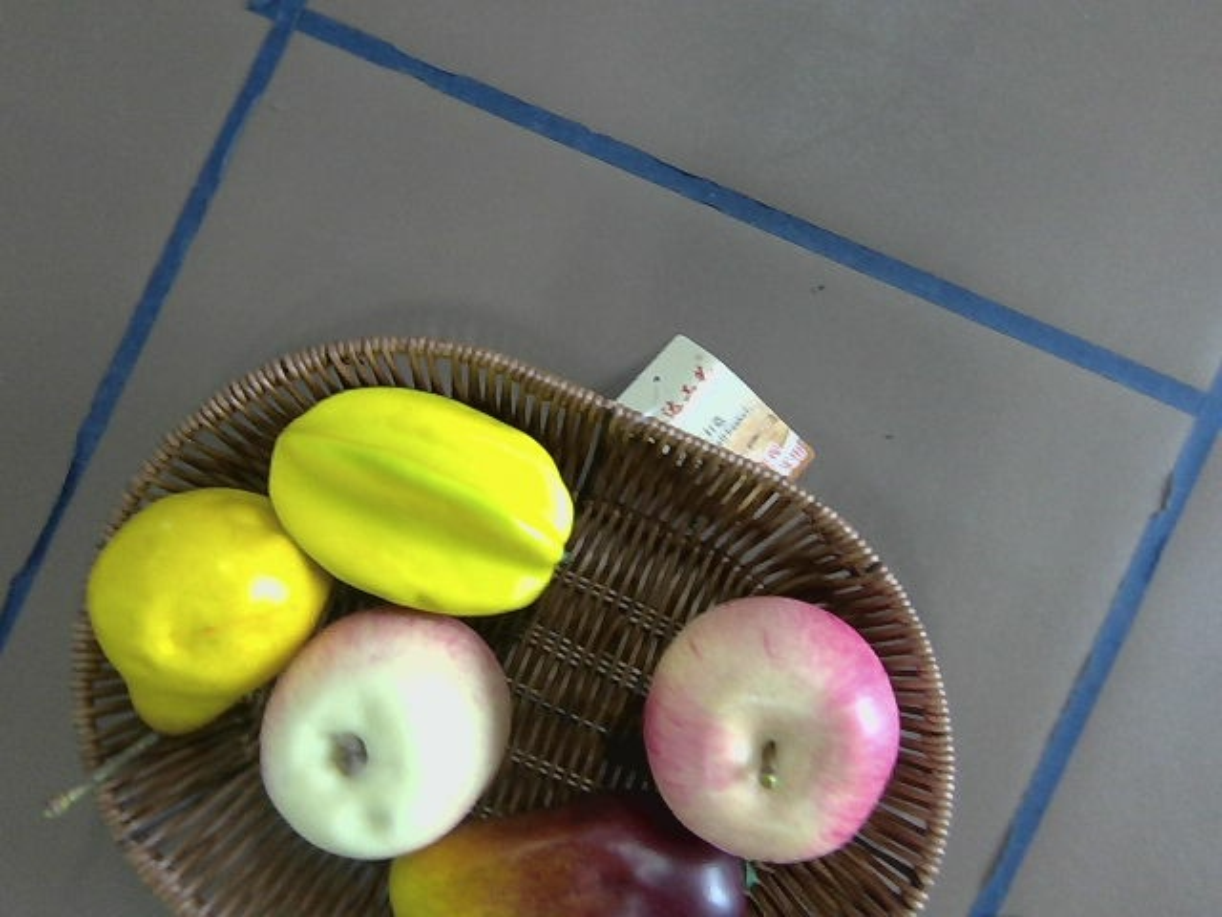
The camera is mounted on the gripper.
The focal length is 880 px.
[request] How far is the tag from where the picture was taken? Use a full sentence.
[reply] The tag has a depth from the camera of 34.3 centimeters.
[request] To grasp the apple located at x=770, y=702, what opening width is needed? Use a full sentence.
[reply] For the apple located at x=770, y=702, the width is 7.6 centimeters.
[request] I want to know how far the apple located at x=770, y=702 is from the camera. Use a full sentence.
[reply] Along the camera's viewing axis, the apple located at x=770, y=702 is 26.3 centimeters out.
